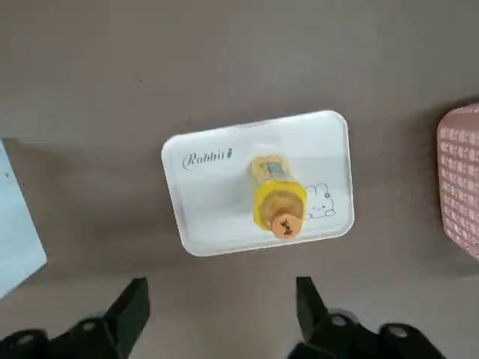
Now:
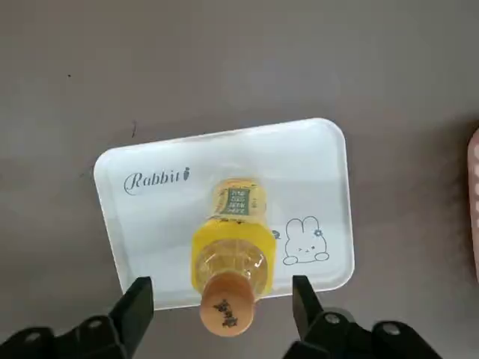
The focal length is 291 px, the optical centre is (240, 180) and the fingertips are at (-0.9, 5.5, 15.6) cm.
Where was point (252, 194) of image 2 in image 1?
[283, 166]
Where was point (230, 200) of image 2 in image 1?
[270, 170]
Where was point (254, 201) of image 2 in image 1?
[286, 171]
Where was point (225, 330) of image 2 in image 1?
[285, 237]
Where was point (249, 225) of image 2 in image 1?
[291, 183]
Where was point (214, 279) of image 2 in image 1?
[277, 210]
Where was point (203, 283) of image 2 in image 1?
[268, 215]
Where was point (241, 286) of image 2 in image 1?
[295, 212]
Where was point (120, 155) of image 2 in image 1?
[179, 140]
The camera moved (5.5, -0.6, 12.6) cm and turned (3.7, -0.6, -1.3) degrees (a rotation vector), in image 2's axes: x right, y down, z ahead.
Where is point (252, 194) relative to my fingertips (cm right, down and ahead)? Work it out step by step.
Match in image 1: (283, 166)
Lens distortion: small
Corrected for the turn = (283, 166) rotated by (-3.7, 0.6, 1.3) degrees = (286, 186)
Parallax in x = 286 - 252 = 34 px
Pixels from centre = 286 - 240 = 46 px
Depth = (focal length * move right - pixels from centre * move ahead) / parallax = (291 * 5.5 - 46 * 12.6) / 34 = (1600.5 - 579.6) / 34 = 1020.9 / 34 = 30.0 cm
Right of the camera = (x - centre x) * depth / focal length = (252 - 240) * 30.0 / 291 = 1.2 cm
Down from the camera = (y - centre y) * depth / focal length = (194 - 180) * 30.0 / 291 = 1.4 cm
From the fingertips = (right, down, depth) - fingertips = (1.2, 1.4, 30.0) - (-0.9, 5.5, 15.6) = (2.1, -4.1, 14.4) cm
If I closed now, would that point be between the fingertips? no
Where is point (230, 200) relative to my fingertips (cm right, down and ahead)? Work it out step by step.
Match in image 1: (270, 170)
Lens distortion: small
Corrected for the turn = (270, 170) rotated by (-3.7, 0.6, 1.3) degrees = (273, 190)
Parallax in x = 273 - 230 = 43 px
Pixels from centre = 273 - 240 = 33 px
Depth = (focal length * move right - pixels from centre * move ahead) / parallax = (291 * 5.5 - 33 * 12.6) / 43 = (1600.5 - 415.8) / 43 = 1184.7 / 43 = 27.6 cm
Right of the camera = (x - centre x) * depth / focal length = (230 - 240) * 27.6 / 291 = -0.9 cm
Down from the camera = (y - centre y) * depth / focal length = (200 - 180) * 27.6 / 291 = 1.9 cm
From the fingertips = (right, down, depth) - fingertips = (-0.9, 1.9, 27.6) - (-0.9, 5.5, 15.6) = (0.0, -3.6, 12.0) cm
If I closed now, would that point be between the fingertips? no
